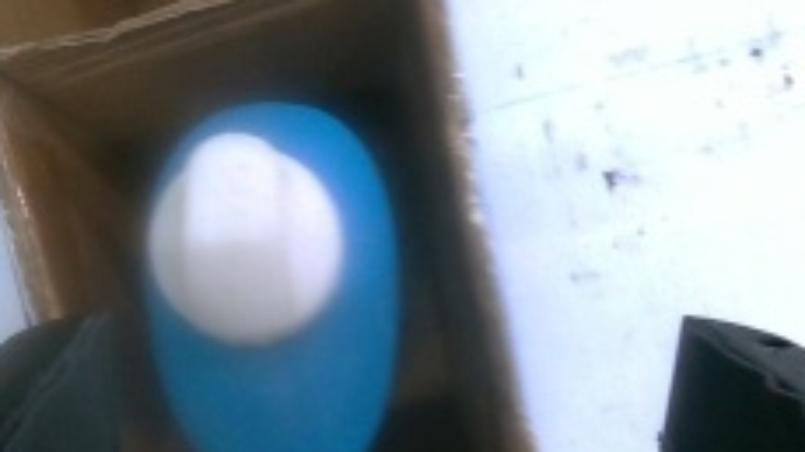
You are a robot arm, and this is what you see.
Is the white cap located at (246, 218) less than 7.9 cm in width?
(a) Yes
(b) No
(a) Yes

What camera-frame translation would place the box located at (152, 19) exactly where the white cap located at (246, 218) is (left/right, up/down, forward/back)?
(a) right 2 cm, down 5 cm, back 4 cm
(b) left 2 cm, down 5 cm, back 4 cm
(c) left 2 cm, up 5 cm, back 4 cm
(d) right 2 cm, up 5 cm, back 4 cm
(a) right 2 cm, down 5 cm, back 4 cm

